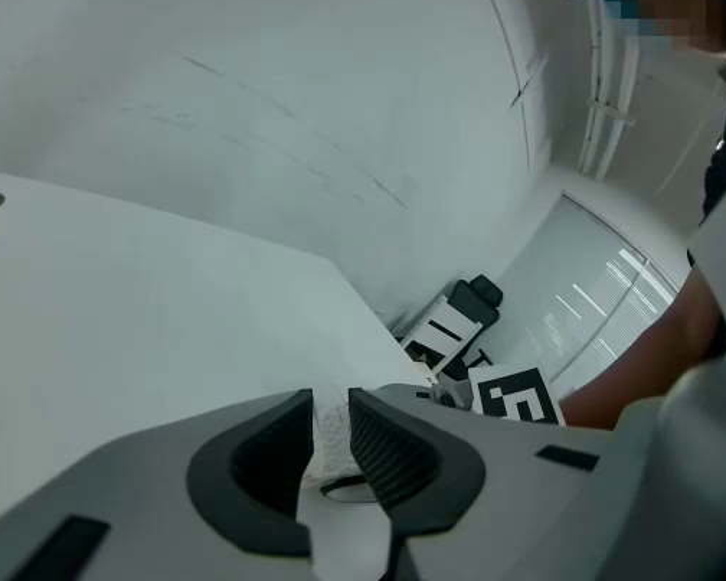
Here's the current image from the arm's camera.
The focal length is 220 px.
**Question:** Is the surface at (308, 229) or is the lid near (333, 444) the farther one from the camera? Reply in plain English.
**Answer:** The surface at (308, 229).

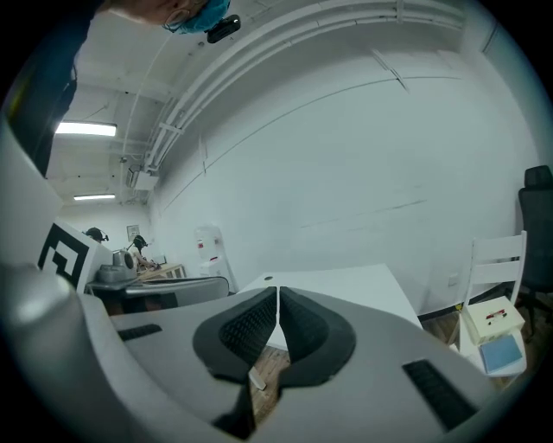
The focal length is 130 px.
**Question:** Is the surface at (395, 193) or is the surface at (200, 220) the farther one from the camera? Reply in plain English.
**Answer:** The surface at (200, 220).

